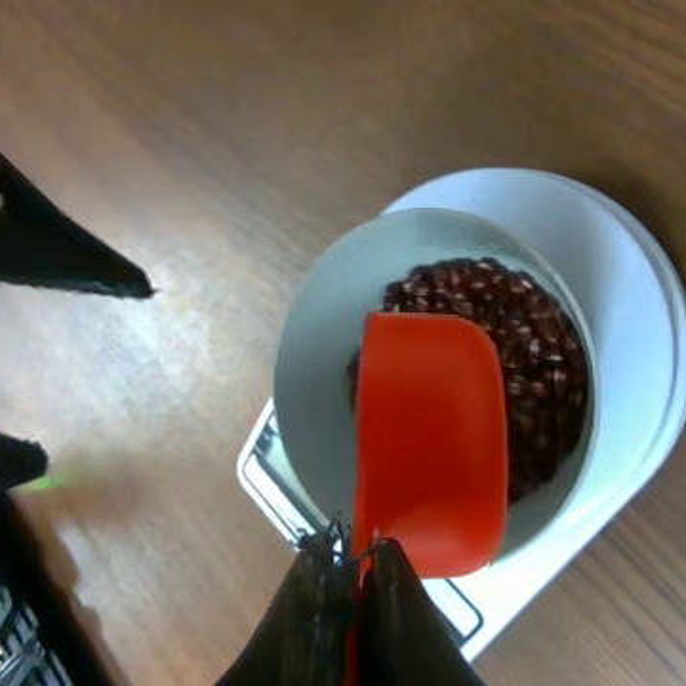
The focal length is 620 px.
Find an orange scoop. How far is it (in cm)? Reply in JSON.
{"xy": [429, 403], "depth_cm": 11.8}
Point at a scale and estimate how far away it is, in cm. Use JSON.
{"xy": [610, 263], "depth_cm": 21.5}
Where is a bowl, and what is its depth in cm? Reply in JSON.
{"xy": [408, 239], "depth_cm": 22.6}
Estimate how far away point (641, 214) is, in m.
0.246
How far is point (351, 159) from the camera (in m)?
0.317
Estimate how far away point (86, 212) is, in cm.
43.7
